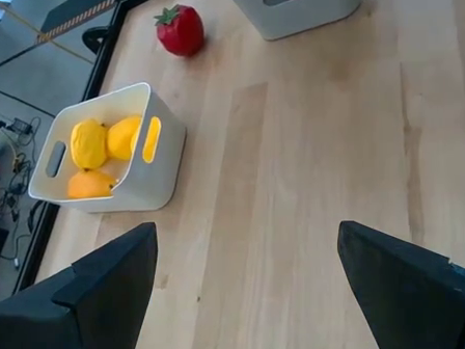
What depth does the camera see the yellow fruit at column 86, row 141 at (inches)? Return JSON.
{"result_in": 17.1}
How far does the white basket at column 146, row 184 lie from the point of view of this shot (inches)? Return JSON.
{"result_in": 14.8}
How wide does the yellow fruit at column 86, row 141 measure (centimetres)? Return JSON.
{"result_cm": 4.2}
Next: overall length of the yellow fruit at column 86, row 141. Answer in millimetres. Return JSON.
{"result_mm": 65}
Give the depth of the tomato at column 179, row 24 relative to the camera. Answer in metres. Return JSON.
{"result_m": 0.465}
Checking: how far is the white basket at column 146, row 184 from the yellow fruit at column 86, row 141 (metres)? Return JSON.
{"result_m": 0.120}
